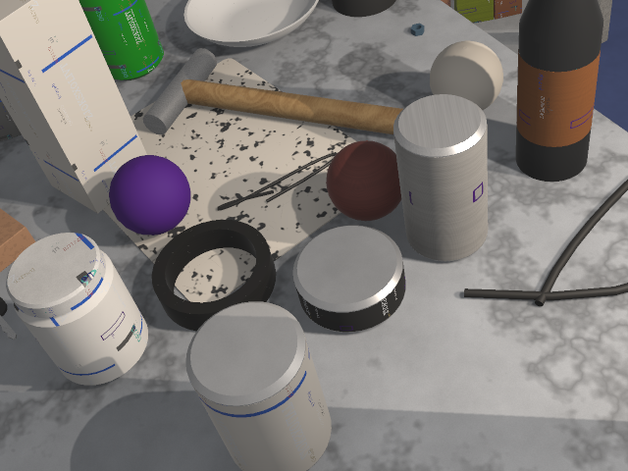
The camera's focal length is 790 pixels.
Input: The hammer near (259,102) and the ball near (364,181): which is further from the camera? Reply in plain English.
Output: Between the ball near (364,181) and the hammer near (259,102), the one that lies farther from the camera is the hammer.
Input: Can you tell me whether the spot at (358,126) or the can near (349,278) is closer to the camera? Reply in plain English.
Output: Of the two, the spot at (358,126) and the can near (349,278), the one nearest the camera is the can near (349,278).
Input: I want the one farther from the camera, the spot at (449,38) or the spot at (77,156). Reply in plain English.
Output: Seen from the camera, of the spot at (449,38) and the spot at (77,156) the further one is the spot at (449,38).
Input: Which sits in front relative to the camera, the spot at (304,97) or the spot at (562,60)? Reply in plain English.
Output: In the comparison between the spot at (304,97) and the spot at (562,60), the closer to the camera is the spot at (562,60).
Input: Along the viewing direction, how far away is the spot at (0,108)? [metres] Reply in plain English.
Output: The camera's distance to the spot at (0,108) comes out to 0.809 m.
